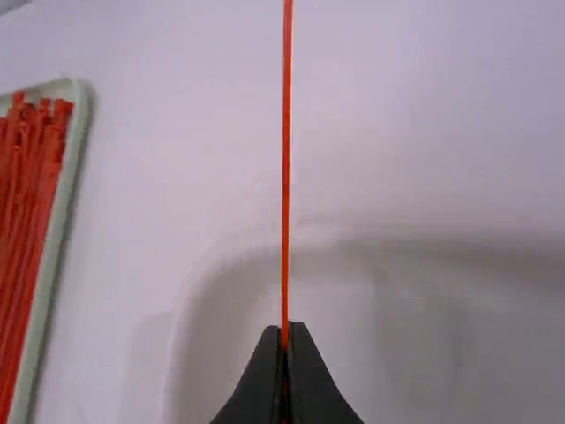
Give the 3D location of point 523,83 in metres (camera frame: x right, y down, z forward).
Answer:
(0.105, -0.058, 0.149)

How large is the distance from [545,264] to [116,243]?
24.1 centimetres

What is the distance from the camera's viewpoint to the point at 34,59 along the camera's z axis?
13.56 inches

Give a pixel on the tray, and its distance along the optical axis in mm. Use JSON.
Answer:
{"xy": [65, 177], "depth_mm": 262}

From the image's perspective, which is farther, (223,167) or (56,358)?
(56,358)

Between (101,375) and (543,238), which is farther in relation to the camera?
(101,375)

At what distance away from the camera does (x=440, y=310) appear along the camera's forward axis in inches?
5.65

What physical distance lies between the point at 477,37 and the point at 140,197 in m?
0.217

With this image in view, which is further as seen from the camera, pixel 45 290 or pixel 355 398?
pixel 45 290

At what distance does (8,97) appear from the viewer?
33.5 centimetres

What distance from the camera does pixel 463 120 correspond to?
0.157 m

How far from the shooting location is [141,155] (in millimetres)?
246

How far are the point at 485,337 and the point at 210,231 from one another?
0.147 m

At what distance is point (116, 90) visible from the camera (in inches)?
10.85

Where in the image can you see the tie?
(286, 159)

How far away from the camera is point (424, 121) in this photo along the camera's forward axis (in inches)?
6.47

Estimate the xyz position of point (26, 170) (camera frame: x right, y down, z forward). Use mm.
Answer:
(-215, -38, 287)

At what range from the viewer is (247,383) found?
0.063 m

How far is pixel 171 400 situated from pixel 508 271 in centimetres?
14.8
